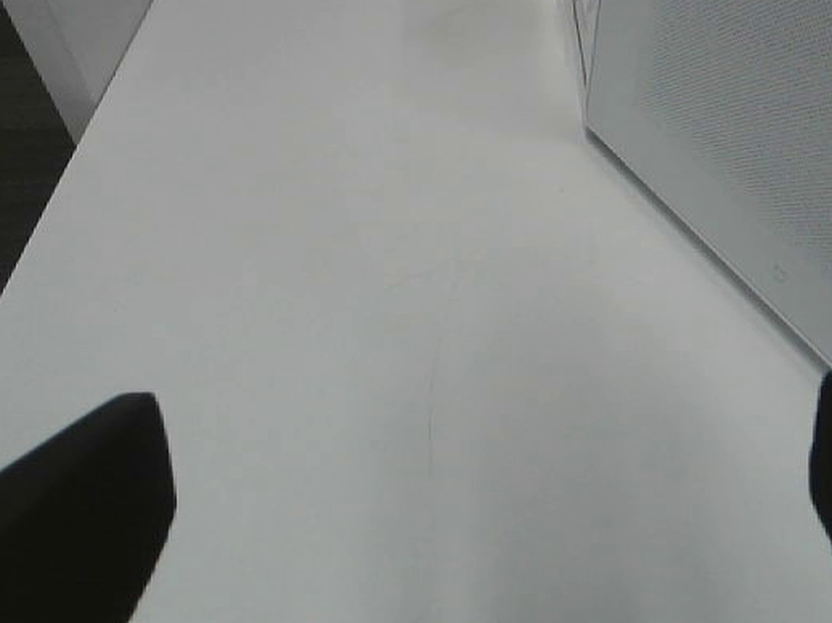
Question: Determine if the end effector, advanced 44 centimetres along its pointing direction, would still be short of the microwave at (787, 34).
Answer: no

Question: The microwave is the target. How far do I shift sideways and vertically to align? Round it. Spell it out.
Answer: right fourteen centimetres and up three centimetres

